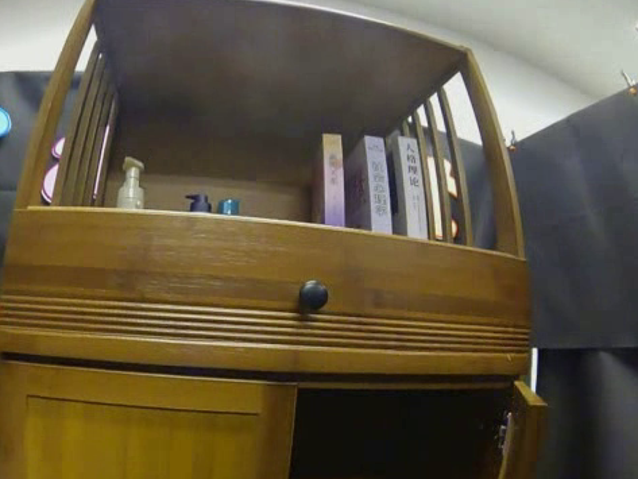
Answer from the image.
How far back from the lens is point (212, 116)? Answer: It's 84.0cm away.
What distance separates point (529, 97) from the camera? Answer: Its depth is about 176.4cm.
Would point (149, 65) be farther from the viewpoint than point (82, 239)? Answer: yes
